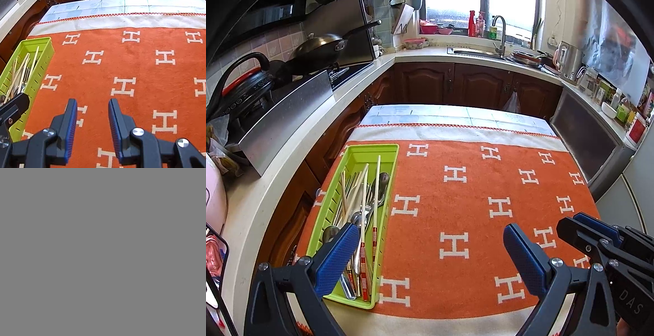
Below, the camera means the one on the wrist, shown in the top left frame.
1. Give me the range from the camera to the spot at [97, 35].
16.2 inches
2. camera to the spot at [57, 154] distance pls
2.8 inches
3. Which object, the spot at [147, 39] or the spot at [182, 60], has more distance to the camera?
the spot at [147, 39]
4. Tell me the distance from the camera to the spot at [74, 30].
17.7 inches
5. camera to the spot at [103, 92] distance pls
12.3 inches
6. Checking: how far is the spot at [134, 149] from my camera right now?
3.0 inches
